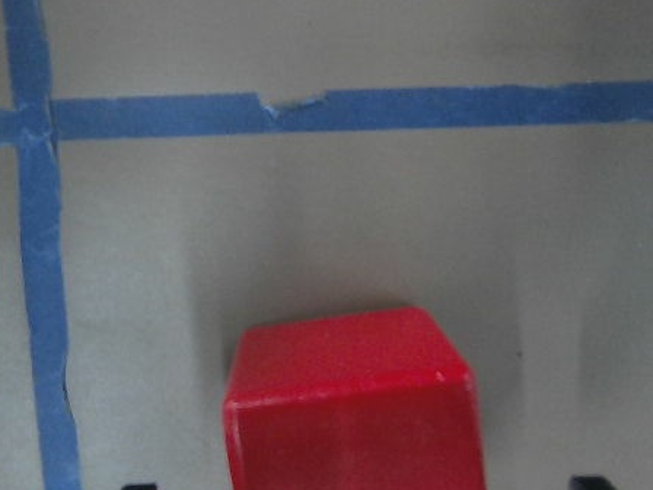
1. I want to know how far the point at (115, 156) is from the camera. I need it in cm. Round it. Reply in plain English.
In this image, the depth of the point at (115, 156) is roughly 17 cm.
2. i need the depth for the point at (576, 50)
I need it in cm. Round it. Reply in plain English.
The point at (576, 50) has a depth from the camera of 17 cm.
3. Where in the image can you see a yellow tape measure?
I don't see the yellow tape measure anywhere in the frame.
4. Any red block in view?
yep
